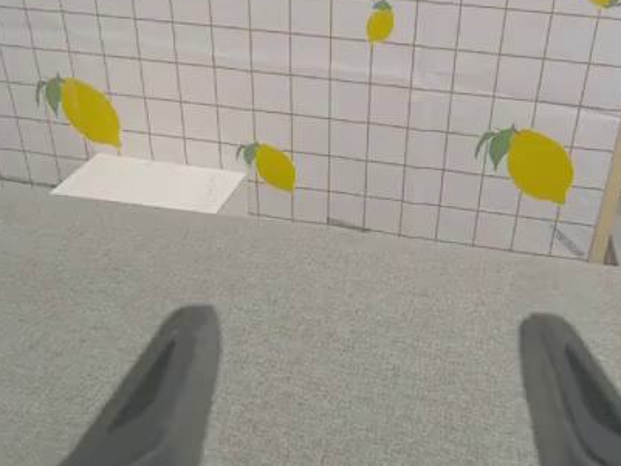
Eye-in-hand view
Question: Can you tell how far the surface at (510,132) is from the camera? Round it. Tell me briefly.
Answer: 0.91 m or so.

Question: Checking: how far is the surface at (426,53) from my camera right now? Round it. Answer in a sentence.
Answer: I'd estimate 0.89 m.

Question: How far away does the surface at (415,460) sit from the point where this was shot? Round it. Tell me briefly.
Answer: Roughly 0.29 m.

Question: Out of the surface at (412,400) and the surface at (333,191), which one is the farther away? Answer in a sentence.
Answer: The surface at (333,191) is further away.

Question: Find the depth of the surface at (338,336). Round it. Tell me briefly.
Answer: 0.36 m.

